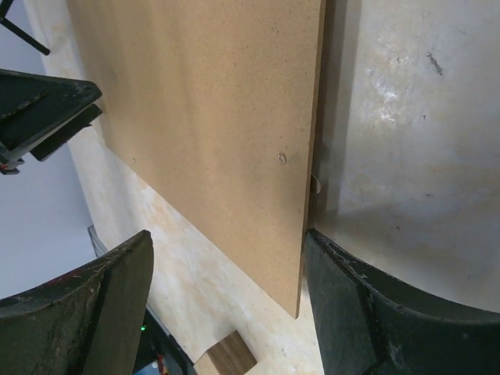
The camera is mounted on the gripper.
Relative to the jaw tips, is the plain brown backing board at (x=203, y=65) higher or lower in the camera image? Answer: In the camera image, the plain brown backing board at (x=203, y=65) appears higher than the jaw tips.
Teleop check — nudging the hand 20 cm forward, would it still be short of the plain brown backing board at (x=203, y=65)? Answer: No
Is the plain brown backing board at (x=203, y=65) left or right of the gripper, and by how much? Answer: My estimate is 1.3 cm to the left.
